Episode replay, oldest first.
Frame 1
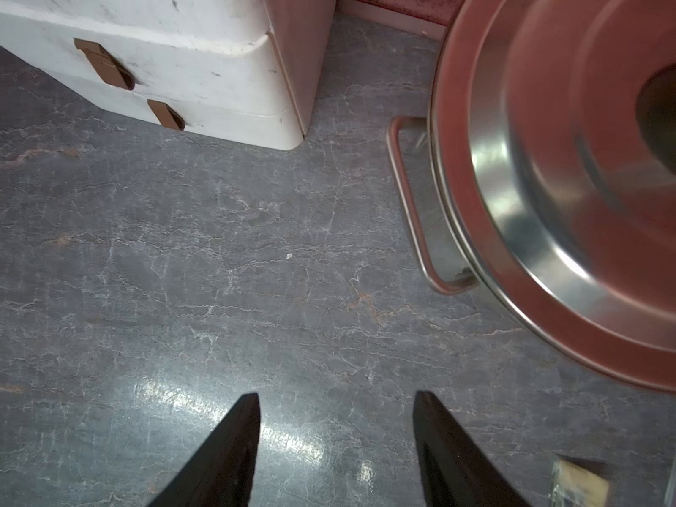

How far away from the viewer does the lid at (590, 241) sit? 14.5 centimetres
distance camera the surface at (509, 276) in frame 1 15.2 centimetres
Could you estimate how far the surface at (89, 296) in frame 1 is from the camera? 32.8 centimetres
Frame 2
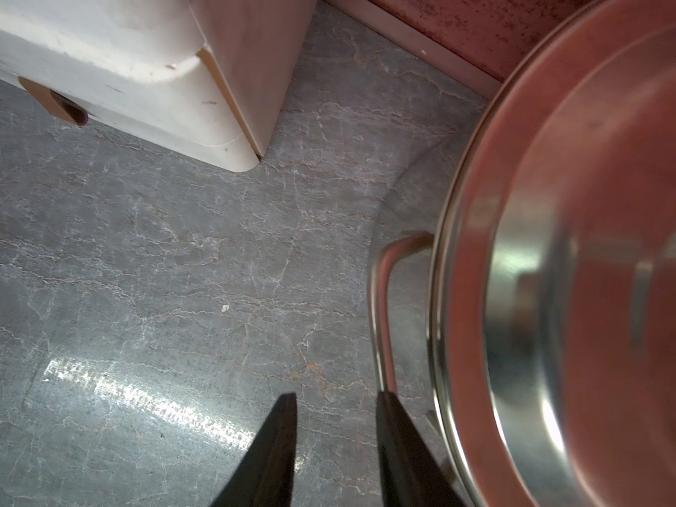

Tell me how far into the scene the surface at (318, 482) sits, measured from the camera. 27.7 centimetres
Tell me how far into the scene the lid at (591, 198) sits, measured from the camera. 10.5 centimetres
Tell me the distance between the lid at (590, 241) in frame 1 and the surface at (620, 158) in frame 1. 4.1 centimetres
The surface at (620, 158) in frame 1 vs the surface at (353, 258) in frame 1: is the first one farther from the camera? no
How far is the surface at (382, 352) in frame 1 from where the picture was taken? 31.7 centimetres
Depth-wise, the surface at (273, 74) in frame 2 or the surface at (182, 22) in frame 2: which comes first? the surface at (182, 22) in frame 2
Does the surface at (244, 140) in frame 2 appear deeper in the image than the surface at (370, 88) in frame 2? no
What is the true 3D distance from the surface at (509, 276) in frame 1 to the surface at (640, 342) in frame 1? 7.2 centimetres
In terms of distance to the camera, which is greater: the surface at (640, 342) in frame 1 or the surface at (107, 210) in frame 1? the surface at (107, 210) in frame 1
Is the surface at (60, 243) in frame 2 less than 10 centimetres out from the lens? no
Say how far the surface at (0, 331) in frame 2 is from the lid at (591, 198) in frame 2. 40.8 centimetres
